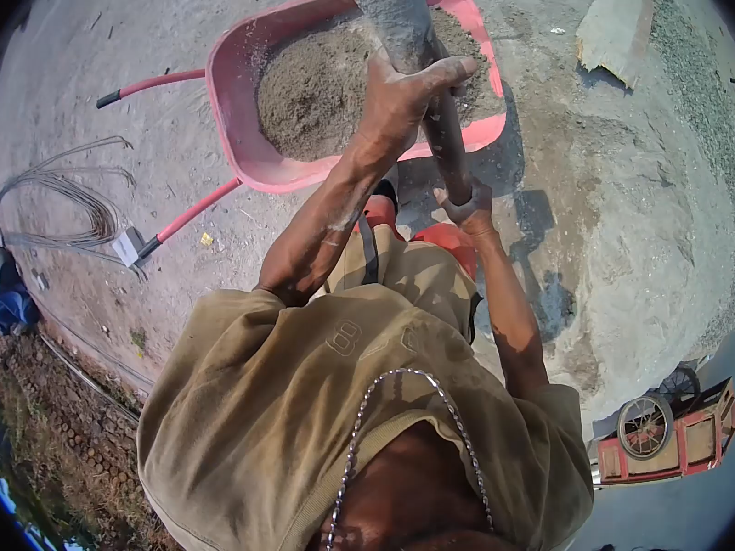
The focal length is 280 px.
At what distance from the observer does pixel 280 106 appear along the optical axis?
0.701 metres

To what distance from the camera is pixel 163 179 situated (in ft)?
3.638

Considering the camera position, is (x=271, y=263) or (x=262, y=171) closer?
(x=271, y=263)

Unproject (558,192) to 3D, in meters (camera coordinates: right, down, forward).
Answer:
(0.886, -0.387, 1.060)

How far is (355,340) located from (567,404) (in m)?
0.272

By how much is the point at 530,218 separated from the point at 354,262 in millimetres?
1002

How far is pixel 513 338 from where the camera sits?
0.376 metres

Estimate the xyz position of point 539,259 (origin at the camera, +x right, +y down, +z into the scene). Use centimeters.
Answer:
(77.9, -7.1, 112.0)

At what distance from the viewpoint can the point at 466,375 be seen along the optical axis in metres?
0.261

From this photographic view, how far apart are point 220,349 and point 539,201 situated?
4.363 ft

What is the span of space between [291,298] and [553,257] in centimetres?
122.0

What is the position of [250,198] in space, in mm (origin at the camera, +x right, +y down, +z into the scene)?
(-544, -357, 1204)

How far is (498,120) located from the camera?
689 millimetres

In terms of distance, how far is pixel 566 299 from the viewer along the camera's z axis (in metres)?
1.070

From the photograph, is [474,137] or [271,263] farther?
[474,137]

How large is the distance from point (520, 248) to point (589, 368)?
64.9 centimetres

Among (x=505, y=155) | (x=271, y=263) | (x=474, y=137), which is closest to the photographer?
(x=271, y=263)

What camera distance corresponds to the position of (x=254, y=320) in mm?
215

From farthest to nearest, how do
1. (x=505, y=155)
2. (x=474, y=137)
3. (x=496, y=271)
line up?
(x=505, y=155) → (x=474, y=137) → (x=496, y=271)

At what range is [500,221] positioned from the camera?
45.08 inches

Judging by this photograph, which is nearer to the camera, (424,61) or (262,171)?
(424,61)

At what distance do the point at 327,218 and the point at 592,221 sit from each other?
1414 millimetres

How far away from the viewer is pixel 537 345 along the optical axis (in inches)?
14.15
